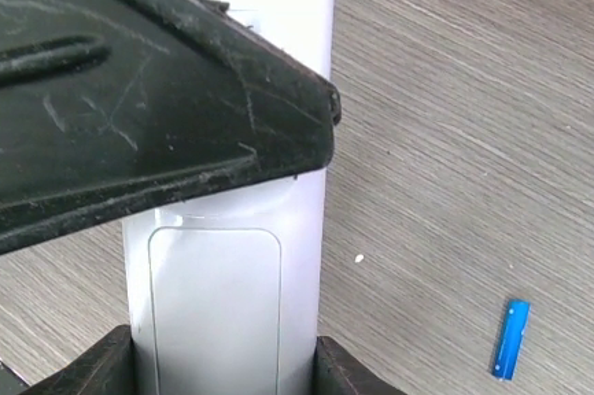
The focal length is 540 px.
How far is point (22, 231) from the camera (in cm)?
7.8
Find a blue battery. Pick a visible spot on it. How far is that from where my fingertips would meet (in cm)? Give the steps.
Where the fingertips would meet: pixel (223, 344), depth ≈ 14.9 cm
Blue battery: pixel (520, 307), depth ≈ 28.3 cm
Forward = object depth - fingertip depth = 28.3 - 14.9 = 13.4 cm
Right of the fingertips ≈ 15.5 cm
Down from the fingertips ≈ -0.3 cm
Distance = sqrt(forward^2 + right^2 + down^2) = sqrt(13.4^2 + 15.5^2 + (-0.3)^2) = 20.5 cm
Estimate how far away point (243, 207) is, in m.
0.107
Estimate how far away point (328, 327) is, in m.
0.314
